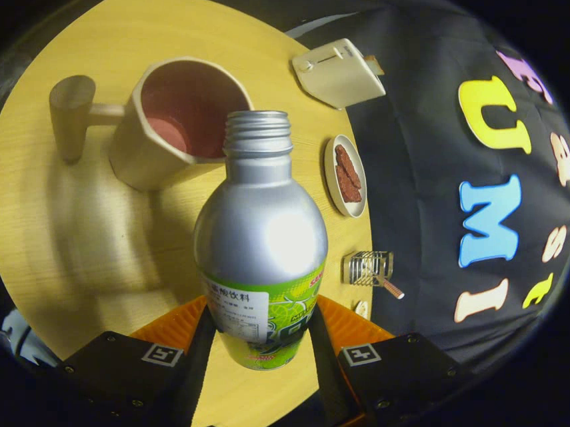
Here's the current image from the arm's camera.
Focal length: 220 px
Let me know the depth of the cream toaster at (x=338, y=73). Depth: 37.6 cm.
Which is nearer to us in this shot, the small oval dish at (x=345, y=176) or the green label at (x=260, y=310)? Looks like the green label.
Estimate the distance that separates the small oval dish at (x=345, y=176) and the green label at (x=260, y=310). About 46.7 cm apart.
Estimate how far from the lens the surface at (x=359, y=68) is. Looks like 35.0 cm.
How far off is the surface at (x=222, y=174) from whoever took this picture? It's about 27.7 cm away.
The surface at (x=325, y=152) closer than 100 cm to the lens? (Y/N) Y.
